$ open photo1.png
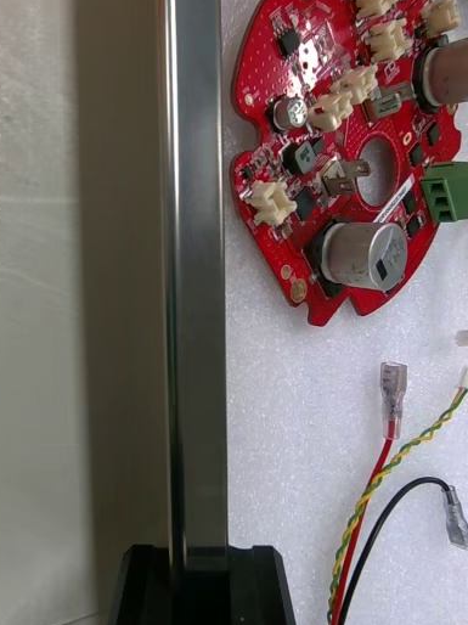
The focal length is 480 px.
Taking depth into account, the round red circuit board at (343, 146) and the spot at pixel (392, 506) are 0.12 m apart.
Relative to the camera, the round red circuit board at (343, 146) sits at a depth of 0.15 m.
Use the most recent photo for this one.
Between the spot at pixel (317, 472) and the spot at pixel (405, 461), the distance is 0.04 m.
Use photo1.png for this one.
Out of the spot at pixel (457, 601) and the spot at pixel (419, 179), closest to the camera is the spot at pixel (419, 179).
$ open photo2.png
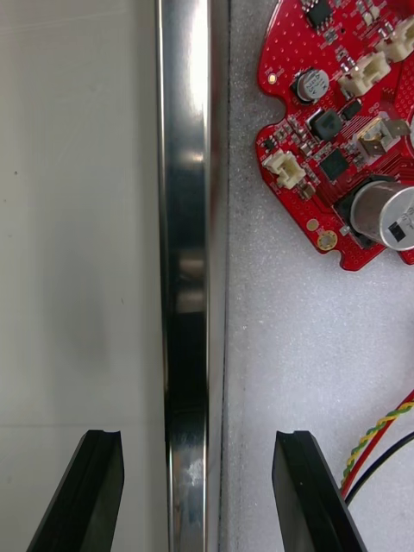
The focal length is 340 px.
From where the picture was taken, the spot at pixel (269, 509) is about 0.13 m away.
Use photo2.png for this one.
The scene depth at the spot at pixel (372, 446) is 0.12 m.
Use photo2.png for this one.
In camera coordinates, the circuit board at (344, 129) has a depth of 0.09 m.
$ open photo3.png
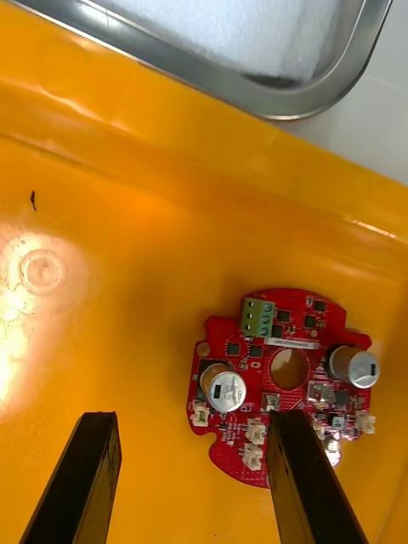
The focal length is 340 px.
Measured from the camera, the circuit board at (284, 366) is 0.16 m away.
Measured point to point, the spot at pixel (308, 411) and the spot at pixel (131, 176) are 0.14 m apart.
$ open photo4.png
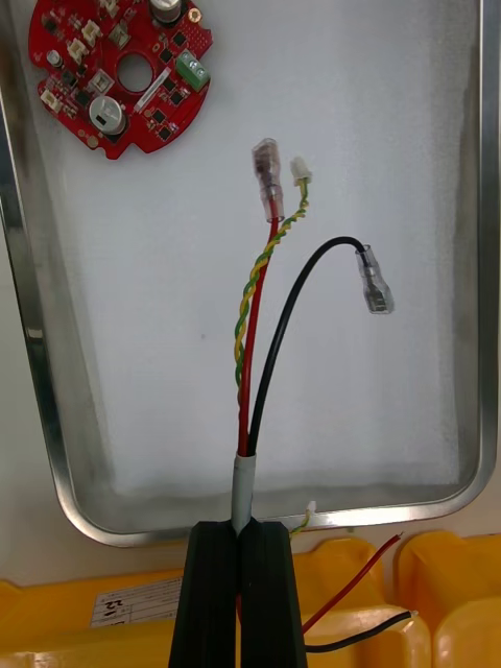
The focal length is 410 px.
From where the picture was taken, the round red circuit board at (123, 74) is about 0.22 m away.
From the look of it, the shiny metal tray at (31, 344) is 0.22 m from the camera.
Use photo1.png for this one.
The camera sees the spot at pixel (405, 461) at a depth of 0.17 m.
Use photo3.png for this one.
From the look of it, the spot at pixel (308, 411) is 0.16 m from the camera.
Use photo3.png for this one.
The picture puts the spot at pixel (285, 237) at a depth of 0.15 m.
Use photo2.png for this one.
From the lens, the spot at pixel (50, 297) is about 0.11 m away.
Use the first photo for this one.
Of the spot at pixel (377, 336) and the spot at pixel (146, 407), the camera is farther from the spot at pixel (377, 336).
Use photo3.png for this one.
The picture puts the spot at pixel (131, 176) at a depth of 0.13 m.
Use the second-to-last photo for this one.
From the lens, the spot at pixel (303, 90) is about 0.12 m away.
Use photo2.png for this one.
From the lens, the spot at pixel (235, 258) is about 0.10 m away.
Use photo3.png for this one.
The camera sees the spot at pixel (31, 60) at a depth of 0.07 m.
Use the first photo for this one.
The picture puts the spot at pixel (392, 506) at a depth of 0.17 m.
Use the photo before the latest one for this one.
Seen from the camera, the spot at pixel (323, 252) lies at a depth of 0.16 m.
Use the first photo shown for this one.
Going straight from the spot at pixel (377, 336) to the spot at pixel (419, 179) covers 0.06 m.
